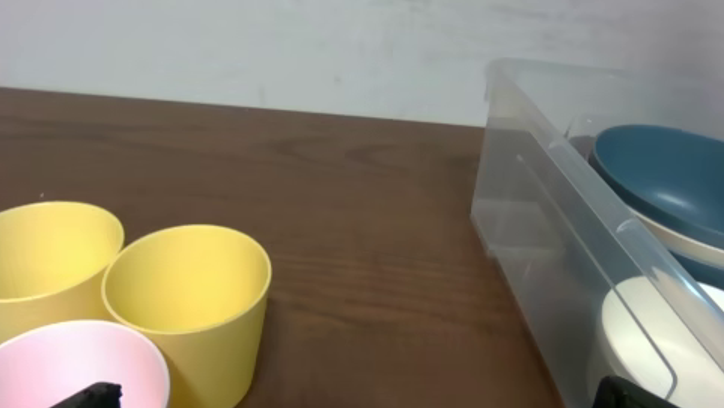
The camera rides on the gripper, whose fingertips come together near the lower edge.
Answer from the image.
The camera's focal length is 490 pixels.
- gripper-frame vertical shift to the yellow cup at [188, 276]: Down 7.0 centimeters
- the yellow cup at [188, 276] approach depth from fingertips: 16.4 centimeters
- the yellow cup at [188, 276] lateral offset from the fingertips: Left 8.9 centimeters
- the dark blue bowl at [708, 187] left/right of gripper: Right
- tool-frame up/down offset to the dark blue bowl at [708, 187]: Down 7.1 centimeters
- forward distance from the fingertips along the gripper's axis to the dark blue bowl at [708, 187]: 30.9 centimeters
